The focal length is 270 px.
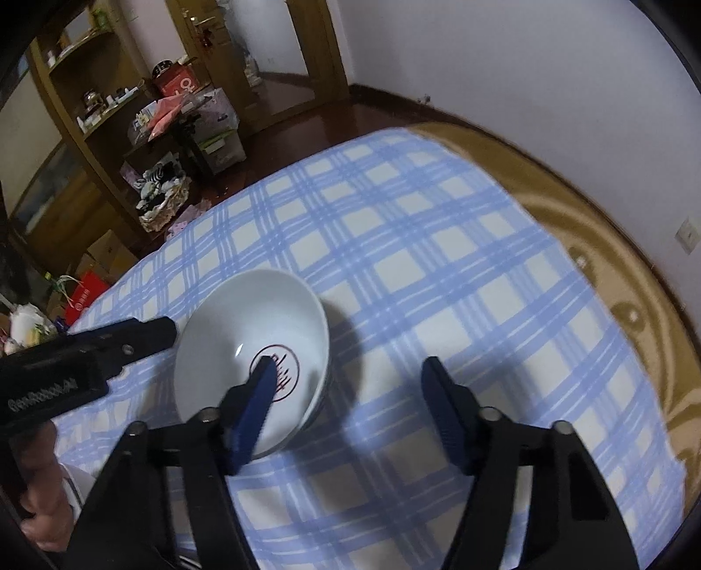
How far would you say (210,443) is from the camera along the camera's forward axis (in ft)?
0.205

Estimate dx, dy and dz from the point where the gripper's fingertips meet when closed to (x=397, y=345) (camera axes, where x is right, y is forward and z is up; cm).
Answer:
(2.9, 3.6, 0.2)

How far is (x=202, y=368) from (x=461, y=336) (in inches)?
6.82

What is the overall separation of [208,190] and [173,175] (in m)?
0.215

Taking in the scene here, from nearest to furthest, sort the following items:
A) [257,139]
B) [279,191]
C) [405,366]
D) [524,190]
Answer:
[405,366]
[524,190]
[279,191]
[257,139]

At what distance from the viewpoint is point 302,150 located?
1.269 m

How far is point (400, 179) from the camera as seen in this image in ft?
0.821

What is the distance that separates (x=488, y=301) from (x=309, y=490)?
17.0cm

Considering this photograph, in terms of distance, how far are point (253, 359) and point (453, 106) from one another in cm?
136.3

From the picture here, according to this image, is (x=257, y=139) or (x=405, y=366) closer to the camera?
(x=405, y=366)

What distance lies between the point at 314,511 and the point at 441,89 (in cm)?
147.6

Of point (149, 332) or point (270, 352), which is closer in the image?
point (149, 332)

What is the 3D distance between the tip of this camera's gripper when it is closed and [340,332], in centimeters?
5.2

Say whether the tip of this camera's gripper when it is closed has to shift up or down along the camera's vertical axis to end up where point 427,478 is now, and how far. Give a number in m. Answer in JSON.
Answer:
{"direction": "down", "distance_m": 0.072}

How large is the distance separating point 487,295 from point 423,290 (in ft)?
0.151

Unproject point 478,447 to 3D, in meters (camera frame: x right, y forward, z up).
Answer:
(0.038, 0.064, -0.046)

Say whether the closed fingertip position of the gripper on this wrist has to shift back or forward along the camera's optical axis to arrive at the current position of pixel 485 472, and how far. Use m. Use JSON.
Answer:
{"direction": "back", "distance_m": 0.080}

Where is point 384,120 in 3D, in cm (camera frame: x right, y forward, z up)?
(19.9, 134.3, 98.8)

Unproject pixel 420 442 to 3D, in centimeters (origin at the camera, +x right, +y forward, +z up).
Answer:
(4.1, 13.5, -8.8)

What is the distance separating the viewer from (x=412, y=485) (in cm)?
12.4

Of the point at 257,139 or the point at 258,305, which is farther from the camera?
the point at 257,139

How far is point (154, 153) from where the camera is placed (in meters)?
0.980

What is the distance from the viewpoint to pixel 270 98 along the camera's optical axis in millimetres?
1539

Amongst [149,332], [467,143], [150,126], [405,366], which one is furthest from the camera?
[150,126]

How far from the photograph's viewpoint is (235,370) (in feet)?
0.584

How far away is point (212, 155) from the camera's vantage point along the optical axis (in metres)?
1.152

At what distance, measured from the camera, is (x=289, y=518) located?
0.379 feet
